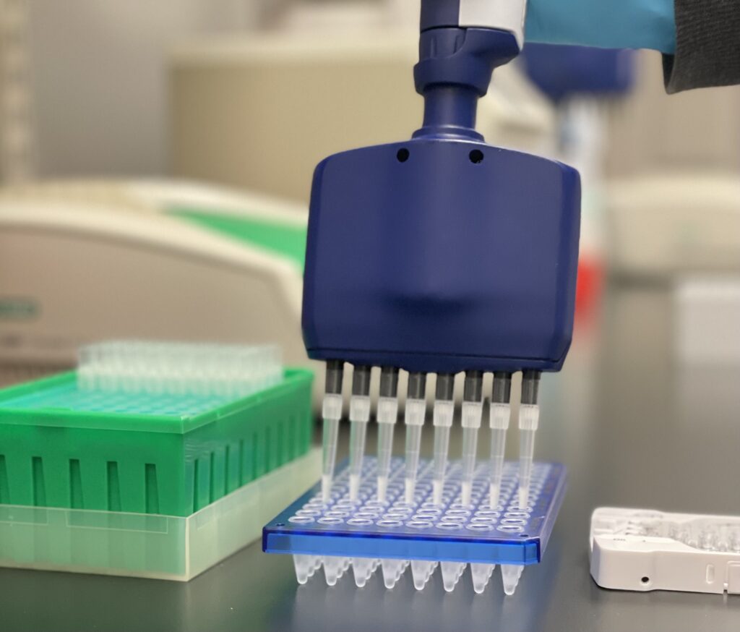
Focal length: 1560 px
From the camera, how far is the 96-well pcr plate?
~0.50 meters
